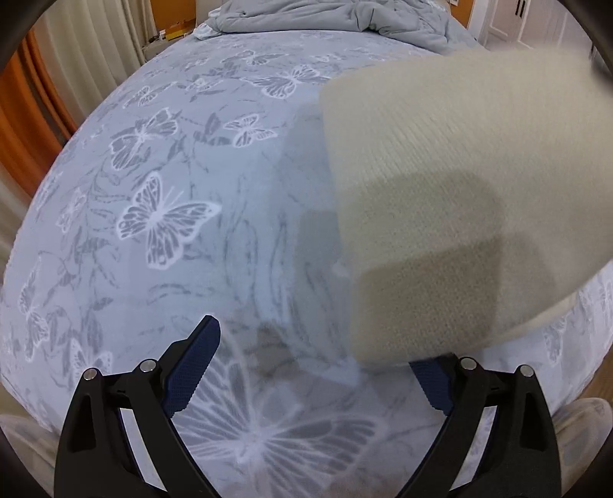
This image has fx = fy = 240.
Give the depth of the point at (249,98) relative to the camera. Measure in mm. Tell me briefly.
About 286 millimetres from the camera.
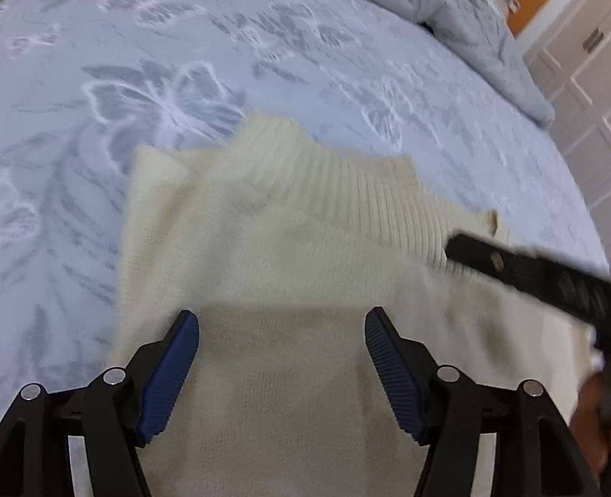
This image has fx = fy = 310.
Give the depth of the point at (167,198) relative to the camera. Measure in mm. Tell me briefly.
About 136 millimetres from the camera.
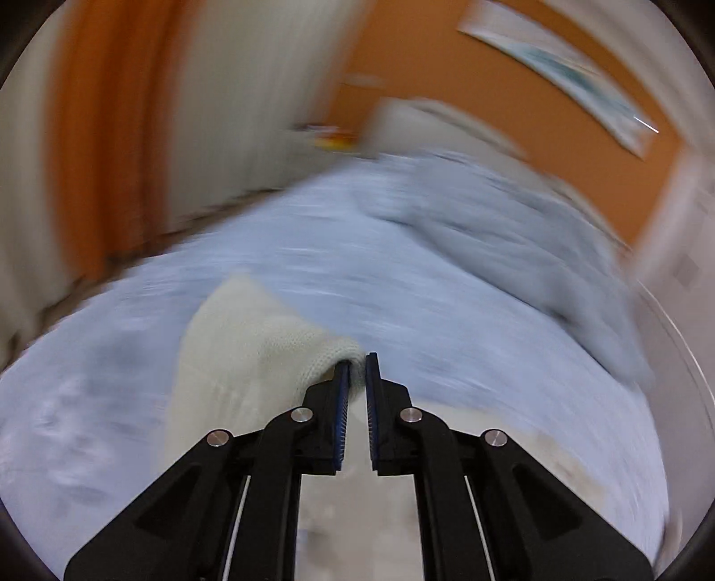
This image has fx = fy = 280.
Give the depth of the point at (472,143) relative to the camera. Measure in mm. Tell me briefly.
About 1231 millimetres from the camera.
